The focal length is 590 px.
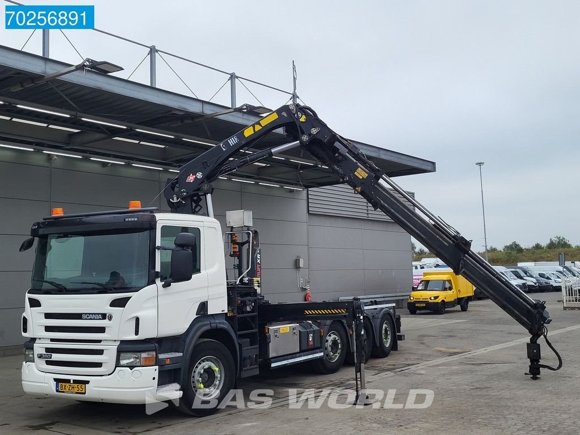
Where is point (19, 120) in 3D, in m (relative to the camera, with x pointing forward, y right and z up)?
(14.56, -6.72, 2.41)

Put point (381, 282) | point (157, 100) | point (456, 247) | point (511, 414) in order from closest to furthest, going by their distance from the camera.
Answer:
point (511, 414) < point (456, 247) < point (157, 100) < point (381, 282)

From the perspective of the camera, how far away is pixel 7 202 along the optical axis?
1513 cm

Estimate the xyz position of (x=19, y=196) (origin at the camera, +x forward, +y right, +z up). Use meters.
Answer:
(15.38, -7.09, 0.54)

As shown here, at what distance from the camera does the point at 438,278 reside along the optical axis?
2802 centimetres

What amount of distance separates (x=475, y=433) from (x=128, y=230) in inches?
199

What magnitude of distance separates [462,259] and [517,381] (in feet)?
7.53

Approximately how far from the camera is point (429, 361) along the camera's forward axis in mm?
12906

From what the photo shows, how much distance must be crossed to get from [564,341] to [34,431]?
13.2 meters

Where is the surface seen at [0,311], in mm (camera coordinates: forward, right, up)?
(14820, -7310, -2370)

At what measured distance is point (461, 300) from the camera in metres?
28.0

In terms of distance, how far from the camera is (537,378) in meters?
10.3

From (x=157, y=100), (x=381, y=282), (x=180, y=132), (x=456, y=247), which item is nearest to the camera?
(x=456, y=247)

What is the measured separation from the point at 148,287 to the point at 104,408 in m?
2.69

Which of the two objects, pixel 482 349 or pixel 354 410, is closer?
pixel 354 410

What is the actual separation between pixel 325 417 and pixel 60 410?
407cm

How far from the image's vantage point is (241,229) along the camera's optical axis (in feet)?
35.7

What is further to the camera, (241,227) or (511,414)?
(241,227)

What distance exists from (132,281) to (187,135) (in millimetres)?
9459

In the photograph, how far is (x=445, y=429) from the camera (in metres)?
7.17

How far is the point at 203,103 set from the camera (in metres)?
14.6

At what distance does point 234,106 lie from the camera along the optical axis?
15.5m

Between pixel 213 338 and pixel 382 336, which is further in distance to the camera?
pixel 382 336
